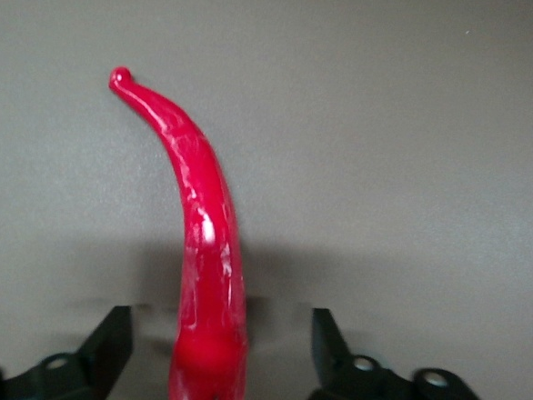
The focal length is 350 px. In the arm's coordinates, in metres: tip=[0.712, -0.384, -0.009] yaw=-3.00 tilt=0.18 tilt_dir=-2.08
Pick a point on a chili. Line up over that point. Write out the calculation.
Chili: at (201, 227)
Where the gripper would land: (222, 318)
Gap right in the image: about -0.009 m
Gap up in the image: about 0.044 m
Image right, in the arm's axes = (cos(yaw), sin(yaw)) = (cos(-3.00), sin(-3.00)) = (-0.990, -0.141)
Image up, in the arm's axes = (-sin(yaw), cos(yaw)) = (0.141, -0.990)
Move = gap right * image right + gap up * image up = -0.009 * (-0.990, -0.141) + 0.044 * (0.141, -0.990) = (0.015, -0.042) m
Goal = tip + move = (0.712, -0.384) + (0.015, -0.042) = (0.727, -0.426) m
Distance to move = sqrt(0.015^2 + (-0.042)^2) = 0.045 m
Lined up already (within 0.02 m)? 0.045 >= 0.02, so no
